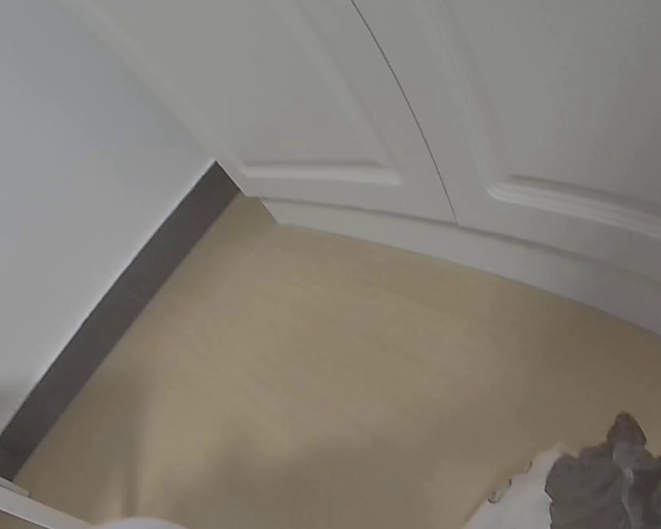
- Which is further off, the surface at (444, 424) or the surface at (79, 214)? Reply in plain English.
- Of the surface at (444, 424) and the surface at (79, 214), the one farther from the camera is the surface at (79, 214).
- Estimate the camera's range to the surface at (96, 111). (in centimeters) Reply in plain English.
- Along the camera's viewing axis, the surface at (96, 111) is 71.8 cm out.
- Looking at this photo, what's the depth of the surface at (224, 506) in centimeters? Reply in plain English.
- From the lens, the surface at (224, 506) is about 43.7 cm away.
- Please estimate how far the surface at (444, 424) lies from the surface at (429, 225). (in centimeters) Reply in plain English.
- Straight-line distance, the surface at (444, 424) to the surface at (429, 225): 22.8 cm.
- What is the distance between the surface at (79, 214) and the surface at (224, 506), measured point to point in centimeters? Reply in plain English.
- As the crow flies, the surface at (79, 214) to the surface at (224, 506) is 60.7 cm.
